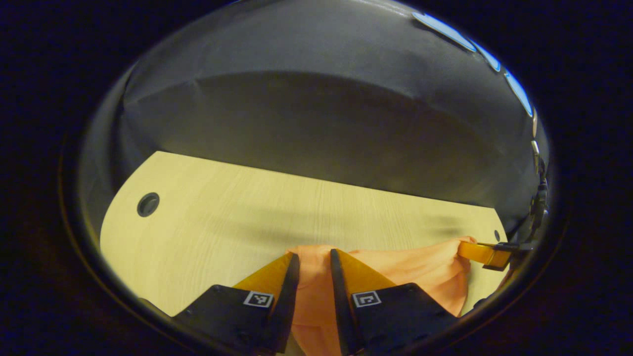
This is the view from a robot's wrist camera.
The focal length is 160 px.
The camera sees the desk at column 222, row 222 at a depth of 18.0 centimeters.
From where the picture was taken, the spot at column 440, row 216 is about 25.6 centimeters away.
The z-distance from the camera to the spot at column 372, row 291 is 6.3 centimeters.
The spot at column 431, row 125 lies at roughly 18.8 centimeters from the camera.
